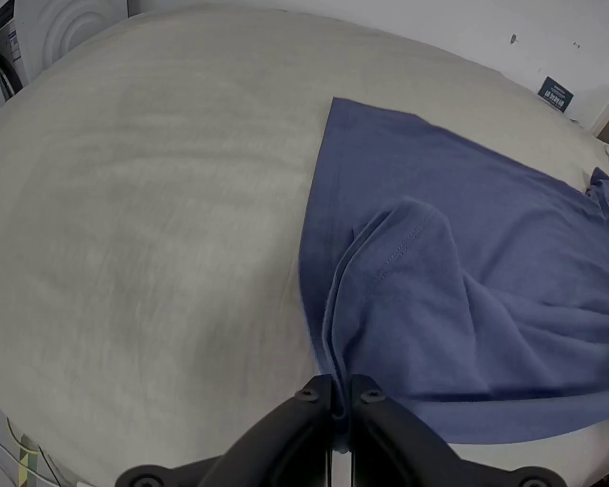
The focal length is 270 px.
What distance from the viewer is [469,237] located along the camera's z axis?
7.58 inches

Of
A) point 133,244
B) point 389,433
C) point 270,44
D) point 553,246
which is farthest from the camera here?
point 270,44

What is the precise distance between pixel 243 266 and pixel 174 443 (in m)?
0.109

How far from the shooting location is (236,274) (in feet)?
0.524

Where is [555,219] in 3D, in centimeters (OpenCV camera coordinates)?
(29.3, -3.5, 22.3)

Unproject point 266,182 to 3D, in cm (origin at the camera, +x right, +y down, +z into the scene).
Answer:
(-3.0, -4.7, 20.3)

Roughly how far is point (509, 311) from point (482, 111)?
393 mm

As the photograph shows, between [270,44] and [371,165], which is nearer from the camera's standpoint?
[371,165]

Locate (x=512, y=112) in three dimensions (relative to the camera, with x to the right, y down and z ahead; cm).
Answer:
(43.4, -29.7, 42.1)

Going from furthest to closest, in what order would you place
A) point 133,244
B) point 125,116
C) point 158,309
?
point 125,116 → point 133,244 → point 158,309

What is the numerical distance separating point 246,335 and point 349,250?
0.262 feet

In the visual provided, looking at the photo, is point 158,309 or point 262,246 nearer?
point 158,309

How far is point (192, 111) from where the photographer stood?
0.254m

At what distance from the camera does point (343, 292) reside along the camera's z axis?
15.1 centimetres

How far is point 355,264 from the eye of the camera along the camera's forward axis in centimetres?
15.7

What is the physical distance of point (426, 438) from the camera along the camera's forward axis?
56 mm

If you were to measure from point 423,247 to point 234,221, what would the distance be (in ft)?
0.414

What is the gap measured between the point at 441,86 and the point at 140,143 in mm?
473

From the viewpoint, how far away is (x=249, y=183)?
0.201 meters

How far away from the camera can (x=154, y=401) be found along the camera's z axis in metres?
0.114

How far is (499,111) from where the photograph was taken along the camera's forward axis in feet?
1.297

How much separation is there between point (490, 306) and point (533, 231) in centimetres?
13.2

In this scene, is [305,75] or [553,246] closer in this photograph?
[553,246]
